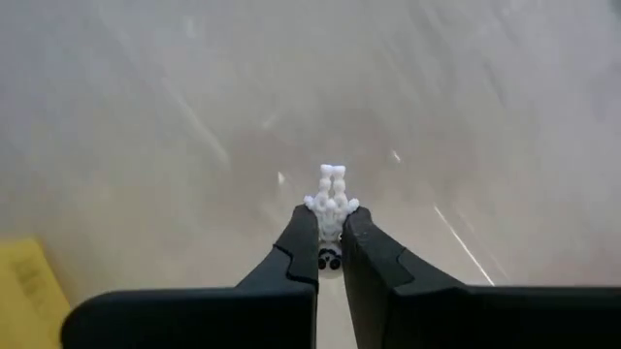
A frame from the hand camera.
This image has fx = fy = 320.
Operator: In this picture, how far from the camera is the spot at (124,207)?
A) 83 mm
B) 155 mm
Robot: B
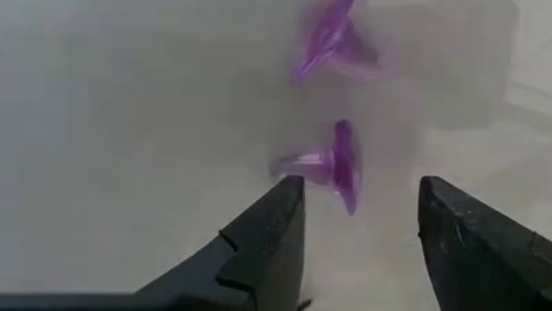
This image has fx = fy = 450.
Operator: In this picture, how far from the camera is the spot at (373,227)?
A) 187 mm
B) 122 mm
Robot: B
